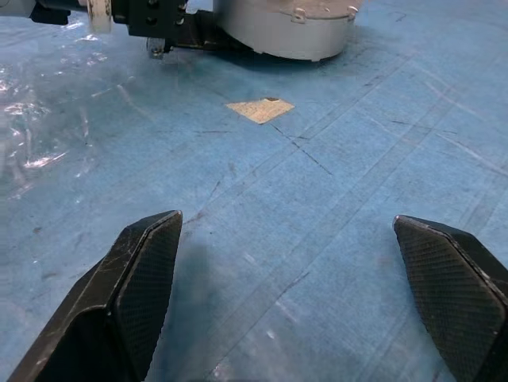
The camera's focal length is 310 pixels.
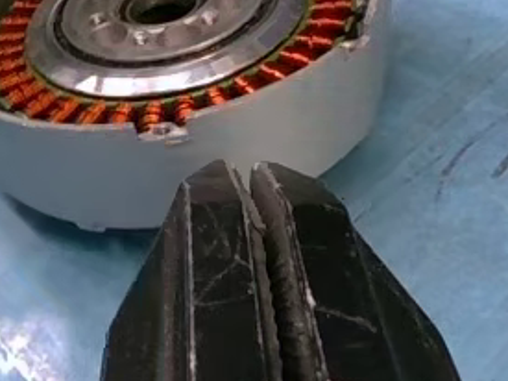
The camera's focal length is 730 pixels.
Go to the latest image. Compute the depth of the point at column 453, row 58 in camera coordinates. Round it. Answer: Approximately 17 cm
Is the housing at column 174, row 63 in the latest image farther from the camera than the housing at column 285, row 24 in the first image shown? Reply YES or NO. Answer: NO
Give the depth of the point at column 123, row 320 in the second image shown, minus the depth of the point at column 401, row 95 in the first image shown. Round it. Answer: -10 cm
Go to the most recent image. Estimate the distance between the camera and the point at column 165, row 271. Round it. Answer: Approximately 7 cm
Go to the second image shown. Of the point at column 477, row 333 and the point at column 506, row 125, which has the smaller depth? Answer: The point at column 477, row 333
